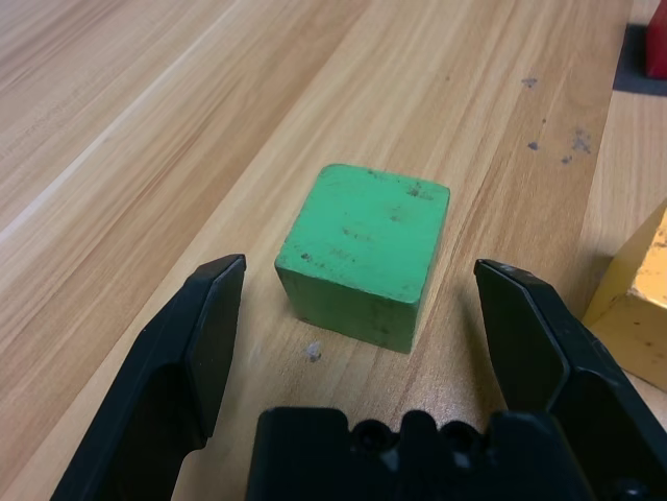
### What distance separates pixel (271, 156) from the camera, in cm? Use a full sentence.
The distance from the camera to pixel (271, 156) is 18.8 cm.

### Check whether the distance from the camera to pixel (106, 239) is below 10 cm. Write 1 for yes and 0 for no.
0

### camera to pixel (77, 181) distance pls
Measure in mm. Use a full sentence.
Seen from the camera, pixel (77, 181) lies at a depth of 197 mm.

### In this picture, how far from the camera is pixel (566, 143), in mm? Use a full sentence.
The z-distance from the camera to pixel (566, 143) is 170 mm.

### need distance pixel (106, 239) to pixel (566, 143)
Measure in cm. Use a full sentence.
A straight line from pixel (106, 239) to pixel (566, 143) would be 19.8 cm long.

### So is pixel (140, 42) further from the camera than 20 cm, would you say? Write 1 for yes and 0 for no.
1

